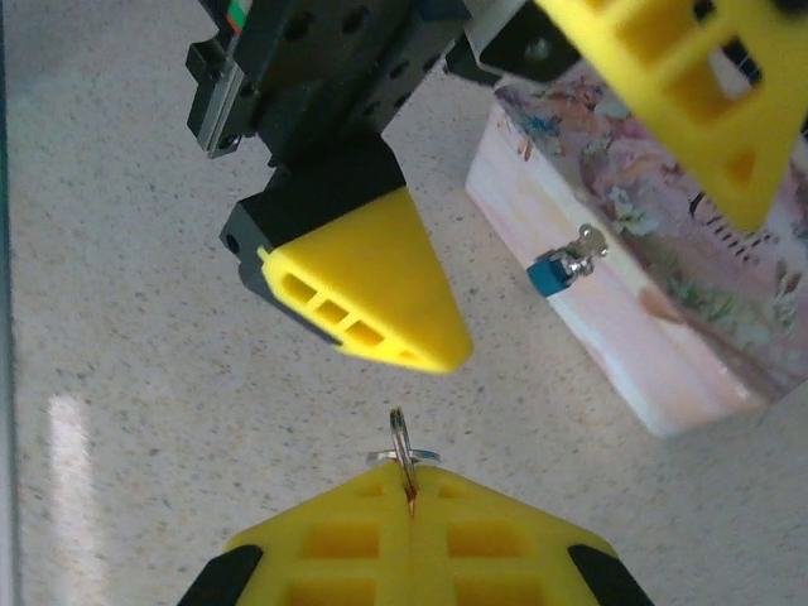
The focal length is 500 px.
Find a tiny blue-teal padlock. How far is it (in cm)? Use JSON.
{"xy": [558, 268], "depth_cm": 31.8}
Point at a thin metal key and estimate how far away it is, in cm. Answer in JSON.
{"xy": [404, 452], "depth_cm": 8.9}
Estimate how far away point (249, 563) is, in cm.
6.0
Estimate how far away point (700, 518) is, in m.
0.30
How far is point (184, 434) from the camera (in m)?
0.27
